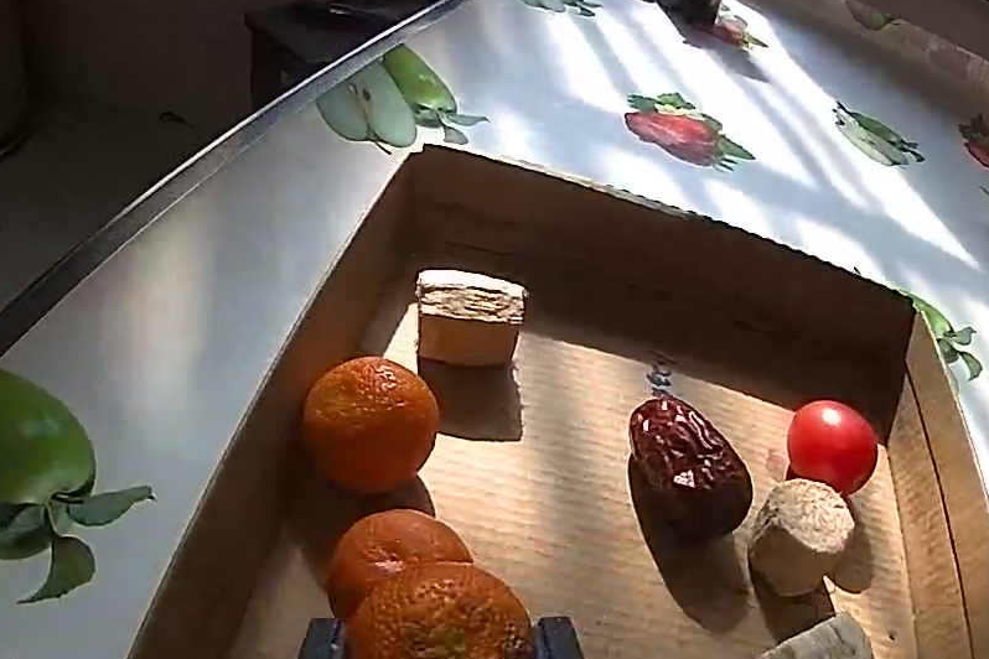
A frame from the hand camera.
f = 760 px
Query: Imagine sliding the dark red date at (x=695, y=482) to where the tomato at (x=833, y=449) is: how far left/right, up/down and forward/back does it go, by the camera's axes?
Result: 5.1 centimetres to the right, 0.9 centimetres up, 1.4 centimetres forward
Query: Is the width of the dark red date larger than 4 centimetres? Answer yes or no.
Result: No
